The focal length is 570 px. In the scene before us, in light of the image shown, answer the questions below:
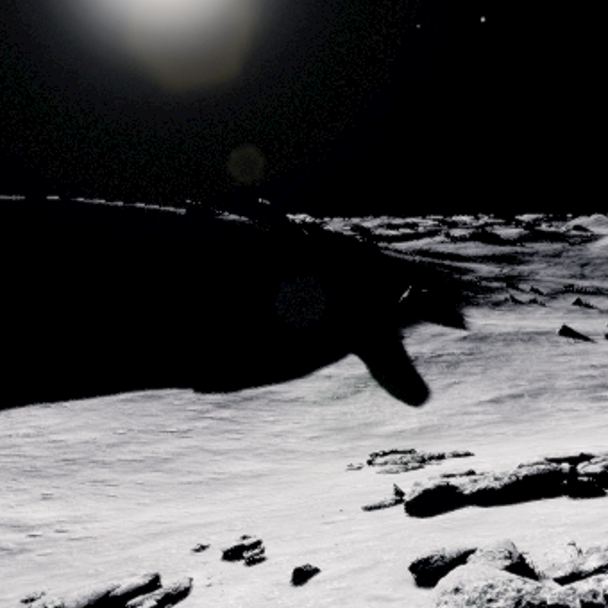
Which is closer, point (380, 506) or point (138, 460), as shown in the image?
point (380, 506)

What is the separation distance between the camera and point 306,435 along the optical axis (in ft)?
120

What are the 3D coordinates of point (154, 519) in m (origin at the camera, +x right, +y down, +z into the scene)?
(-5.61, 7.86, 22.19)

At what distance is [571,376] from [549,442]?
818 inches

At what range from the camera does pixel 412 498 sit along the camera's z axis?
1407 centimetres

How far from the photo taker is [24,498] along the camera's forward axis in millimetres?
25412

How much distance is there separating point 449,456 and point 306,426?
13706 millimetres

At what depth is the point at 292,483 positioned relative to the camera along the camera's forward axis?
86.4ft

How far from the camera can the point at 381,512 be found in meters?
15.3

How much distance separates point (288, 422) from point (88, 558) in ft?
72.9

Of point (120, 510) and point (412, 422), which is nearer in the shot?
point (120, 510)

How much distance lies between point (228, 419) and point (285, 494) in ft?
57.4

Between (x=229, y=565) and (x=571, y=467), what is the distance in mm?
8147

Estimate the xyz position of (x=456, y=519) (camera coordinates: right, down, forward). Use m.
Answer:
(3.07, 4.33, 12.68)

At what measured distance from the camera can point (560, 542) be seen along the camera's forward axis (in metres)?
9.99

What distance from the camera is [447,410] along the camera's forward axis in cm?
4023

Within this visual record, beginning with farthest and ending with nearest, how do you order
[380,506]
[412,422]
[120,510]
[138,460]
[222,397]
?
1. [222,397]
2. [412,422]
3. [138,460]
4. [120,510]
5. [380,506]

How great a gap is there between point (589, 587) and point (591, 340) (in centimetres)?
5819

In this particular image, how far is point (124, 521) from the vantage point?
2234 centimetres

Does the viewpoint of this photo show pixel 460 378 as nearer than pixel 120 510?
No

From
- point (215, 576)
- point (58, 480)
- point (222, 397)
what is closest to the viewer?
point (215, 576)

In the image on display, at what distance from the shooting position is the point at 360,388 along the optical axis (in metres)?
49.0

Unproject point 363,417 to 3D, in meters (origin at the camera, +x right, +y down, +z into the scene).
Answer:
(3.90, 7.50, 40.54)
